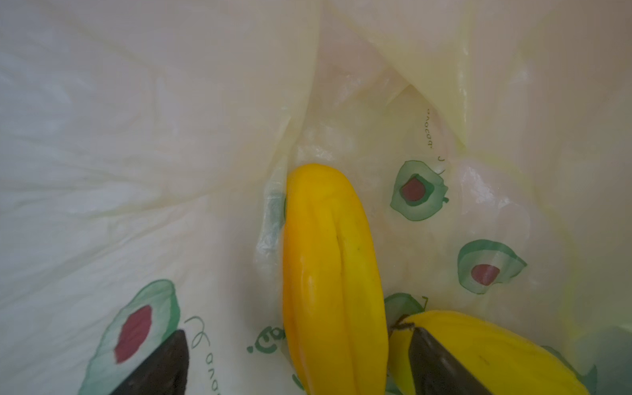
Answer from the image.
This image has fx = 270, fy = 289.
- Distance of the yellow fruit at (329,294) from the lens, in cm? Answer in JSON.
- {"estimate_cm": 12.5}
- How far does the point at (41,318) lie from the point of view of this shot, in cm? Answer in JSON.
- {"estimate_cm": 12.7}
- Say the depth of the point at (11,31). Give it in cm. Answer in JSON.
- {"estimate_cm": 13.7}
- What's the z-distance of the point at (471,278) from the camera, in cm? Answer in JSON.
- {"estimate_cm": 20.2}
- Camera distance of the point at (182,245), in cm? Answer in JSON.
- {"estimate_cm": 15.0}
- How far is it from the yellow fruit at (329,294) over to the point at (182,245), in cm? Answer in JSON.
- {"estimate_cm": 8.9}
